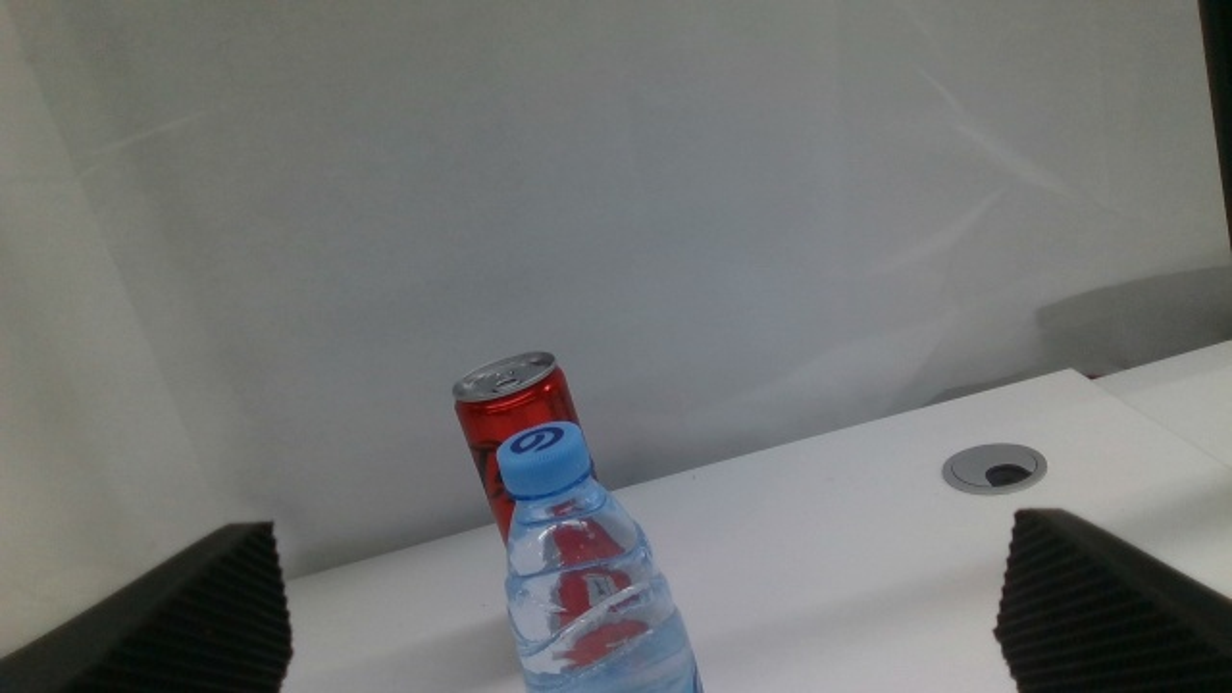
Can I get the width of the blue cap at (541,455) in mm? 30 mm
